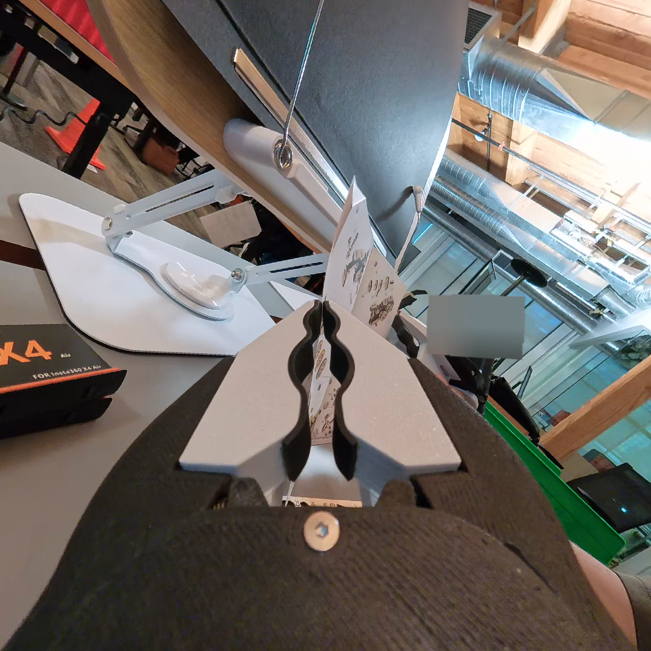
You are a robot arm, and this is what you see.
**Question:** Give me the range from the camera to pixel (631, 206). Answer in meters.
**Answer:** 3.48 m

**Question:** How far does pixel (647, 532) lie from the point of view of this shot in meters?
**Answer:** 4.20 m

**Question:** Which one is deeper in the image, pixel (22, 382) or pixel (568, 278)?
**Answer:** pixel (568, 278)

